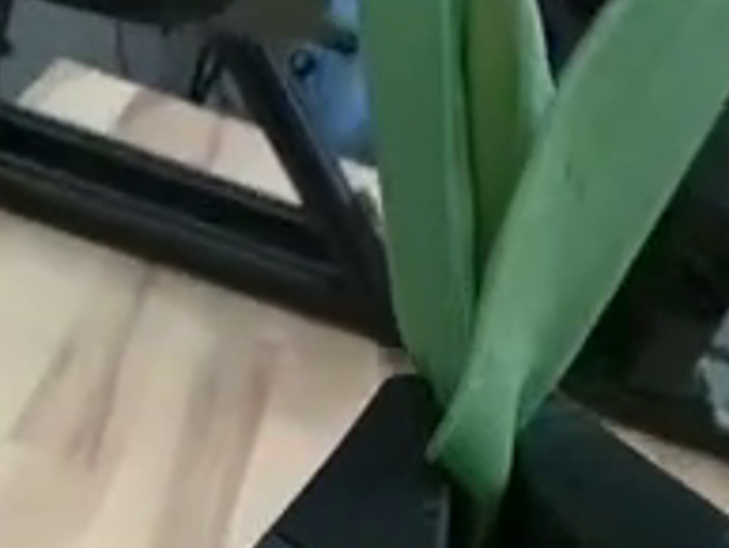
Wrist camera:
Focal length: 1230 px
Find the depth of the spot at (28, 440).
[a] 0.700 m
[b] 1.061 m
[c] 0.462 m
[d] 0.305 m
[c] 0.462 m

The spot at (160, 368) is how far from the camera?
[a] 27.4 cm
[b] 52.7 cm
[b] 52.7 cm

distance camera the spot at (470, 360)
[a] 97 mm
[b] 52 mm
[a] 97 mm

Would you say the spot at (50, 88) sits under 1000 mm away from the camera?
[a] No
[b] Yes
[b] Yes

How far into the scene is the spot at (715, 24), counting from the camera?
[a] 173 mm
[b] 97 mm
[b] 97 mm

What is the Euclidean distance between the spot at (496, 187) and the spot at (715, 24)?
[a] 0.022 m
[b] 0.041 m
[a] 0.022 m

